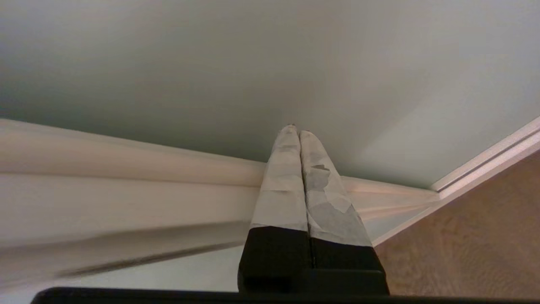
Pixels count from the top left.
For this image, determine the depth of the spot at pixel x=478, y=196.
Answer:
Around 0.749 metres.
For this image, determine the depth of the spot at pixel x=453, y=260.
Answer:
Around 0.754 metres.
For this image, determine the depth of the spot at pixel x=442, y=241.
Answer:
Around 0.775 metres.
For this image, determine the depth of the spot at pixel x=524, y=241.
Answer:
Around 0.686 metres.
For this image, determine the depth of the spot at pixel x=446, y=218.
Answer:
Around 0.780 metres.
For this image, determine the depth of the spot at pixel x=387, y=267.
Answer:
Around 0.833 metres.
